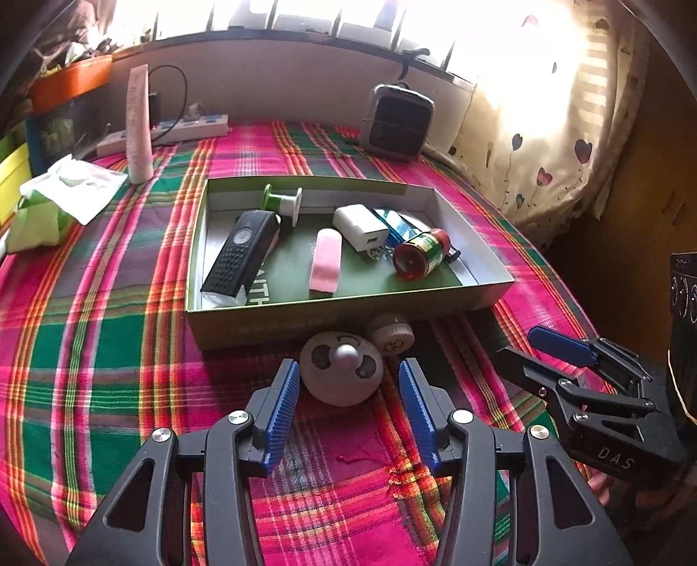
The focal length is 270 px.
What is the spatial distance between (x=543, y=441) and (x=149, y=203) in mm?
332

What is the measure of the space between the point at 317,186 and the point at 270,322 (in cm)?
15.6

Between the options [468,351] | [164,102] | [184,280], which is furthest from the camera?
[164,102]

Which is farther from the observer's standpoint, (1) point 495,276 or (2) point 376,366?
(1) point 495,276

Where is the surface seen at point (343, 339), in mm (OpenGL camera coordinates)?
(-2, -23, -142)

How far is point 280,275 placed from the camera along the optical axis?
0.606 ft

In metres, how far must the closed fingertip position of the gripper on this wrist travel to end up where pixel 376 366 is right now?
0.017

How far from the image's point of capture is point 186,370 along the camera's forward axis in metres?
0.125

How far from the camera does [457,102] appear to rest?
1.661 ft

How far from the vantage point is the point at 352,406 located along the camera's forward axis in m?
0.138

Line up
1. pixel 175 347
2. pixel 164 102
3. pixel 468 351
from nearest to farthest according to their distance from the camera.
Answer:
pixel 175 347 < pixel 468 351 < pixel 164 102

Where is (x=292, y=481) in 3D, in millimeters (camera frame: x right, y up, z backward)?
(-26, -88, -104)

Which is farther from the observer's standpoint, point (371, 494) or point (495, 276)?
point (495, 276)

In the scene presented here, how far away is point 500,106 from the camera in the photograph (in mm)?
455

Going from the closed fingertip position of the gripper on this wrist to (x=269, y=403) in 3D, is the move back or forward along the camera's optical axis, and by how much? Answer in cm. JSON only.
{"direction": "back", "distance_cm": 4.5}

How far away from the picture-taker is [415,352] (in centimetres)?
17.2

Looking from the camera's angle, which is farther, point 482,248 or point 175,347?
point 482,248

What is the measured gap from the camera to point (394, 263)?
21.3 cm

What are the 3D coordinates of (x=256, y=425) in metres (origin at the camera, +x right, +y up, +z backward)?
(-0.029, -0.041, -0.074)

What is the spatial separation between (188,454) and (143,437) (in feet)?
0.228

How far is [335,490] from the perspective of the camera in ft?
0.346

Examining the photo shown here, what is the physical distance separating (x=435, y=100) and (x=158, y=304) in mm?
696

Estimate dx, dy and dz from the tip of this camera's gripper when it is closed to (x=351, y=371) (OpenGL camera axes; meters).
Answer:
(0.002, -0.003, 0.000)

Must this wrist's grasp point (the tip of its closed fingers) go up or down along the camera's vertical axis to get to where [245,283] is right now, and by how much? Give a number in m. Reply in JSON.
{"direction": "up", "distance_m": 0.042}

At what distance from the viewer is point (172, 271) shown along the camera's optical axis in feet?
0.542

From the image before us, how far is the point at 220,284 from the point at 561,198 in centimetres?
70.3

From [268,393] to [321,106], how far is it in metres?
0.604
